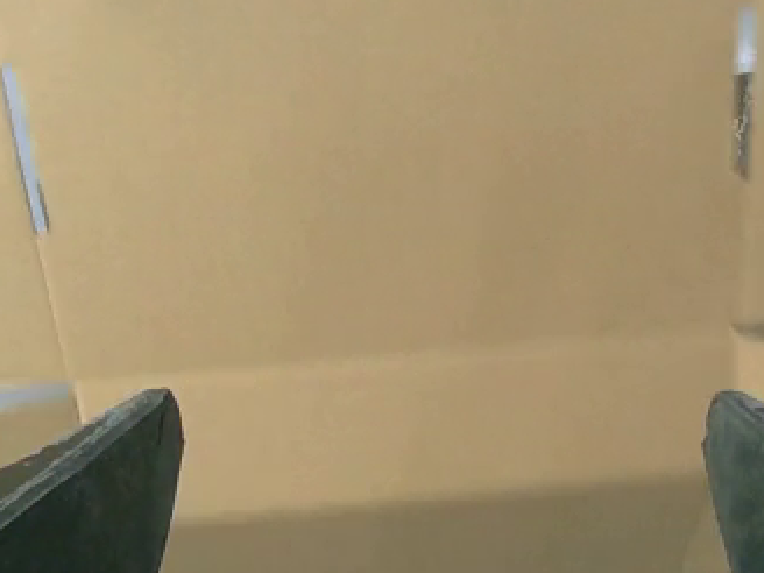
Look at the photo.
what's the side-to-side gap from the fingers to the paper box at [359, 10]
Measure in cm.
Probably 2.7 centimetres to the left.
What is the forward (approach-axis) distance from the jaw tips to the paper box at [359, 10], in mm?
About 186 millimetres along the axis.
